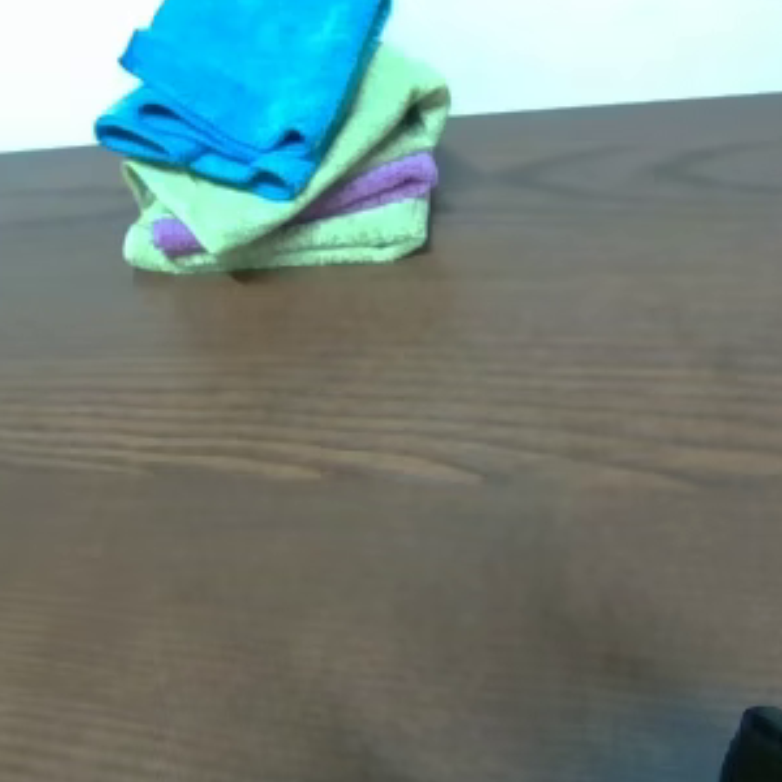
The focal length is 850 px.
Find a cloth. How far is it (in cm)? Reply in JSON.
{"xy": [248, 56], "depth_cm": 43.1}
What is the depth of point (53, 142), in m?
0.67
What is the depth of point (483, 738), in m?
0.24
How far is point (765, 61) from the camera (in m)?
0.54
